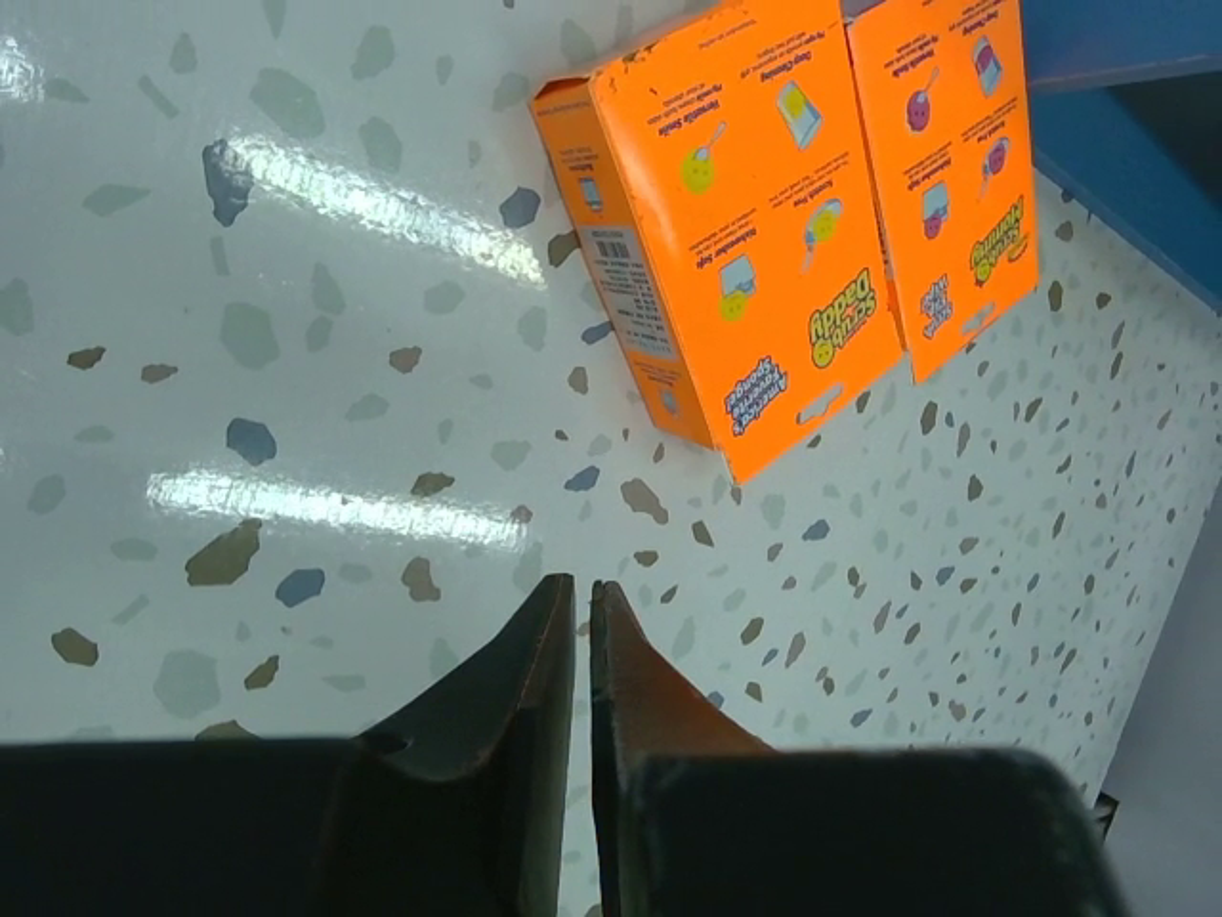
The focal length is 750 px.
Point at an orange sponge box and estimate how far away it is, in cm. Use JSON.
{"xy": [707, 151], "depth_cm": 23.5}
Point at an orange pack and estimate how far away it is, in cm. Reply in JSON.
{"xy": [936, 62], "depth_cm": 28.1}
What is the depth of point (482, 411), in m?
0.262
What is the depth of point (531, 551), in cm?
28.9
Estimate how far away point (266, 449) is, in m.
0.226
